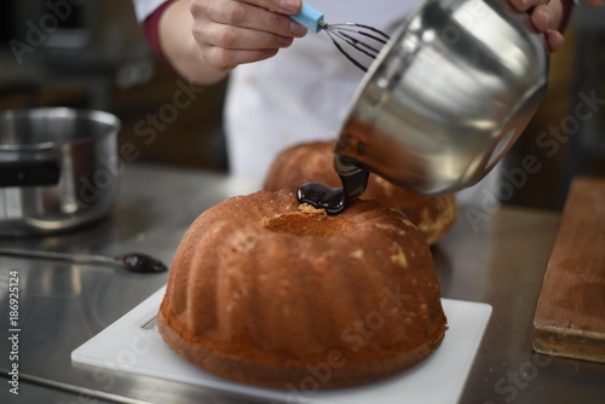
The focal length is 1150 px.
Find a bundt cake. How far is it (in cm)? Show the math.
Location: (303, 294)
Edge pixels: (167, 289), (438, 296)
Span in pixels = sqrt((438 - 167)^2 + (296 - 289)^2) = 271 px
True span ≈ 22.0 cm
Depth = focal length * true span / span in pixels = 1150 * 22.0 / 271 = 93.4 cm
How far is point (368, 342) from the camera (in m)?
0.93
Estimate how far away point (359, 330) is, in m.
0.93
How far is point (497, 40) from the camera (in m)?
0.89
